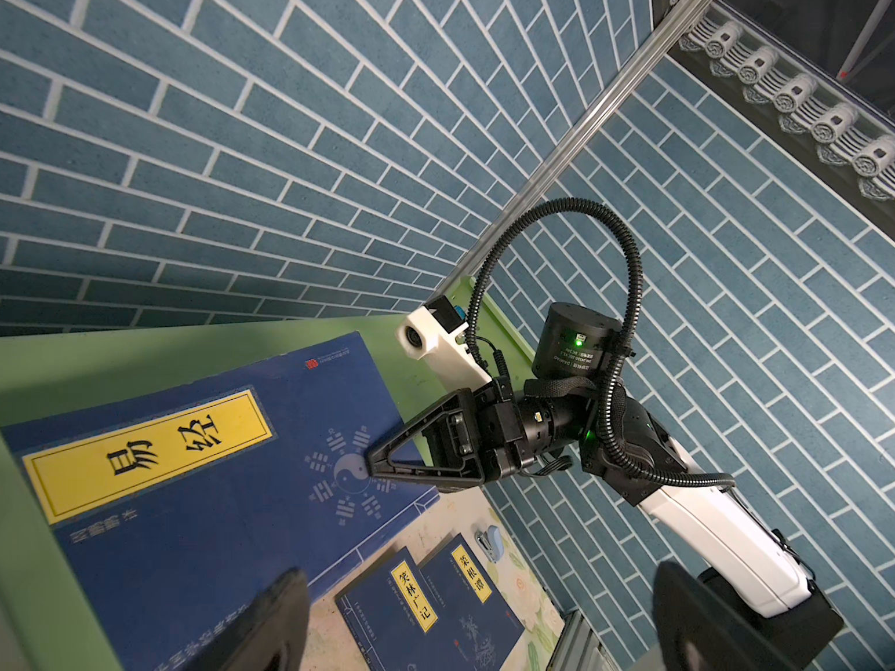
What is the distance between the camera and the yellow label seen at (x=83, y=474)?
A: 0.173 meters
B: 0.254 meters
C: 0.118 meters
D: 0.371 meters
A

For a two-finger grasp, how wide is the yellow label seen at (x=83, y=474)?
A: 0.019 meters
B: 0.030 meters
B

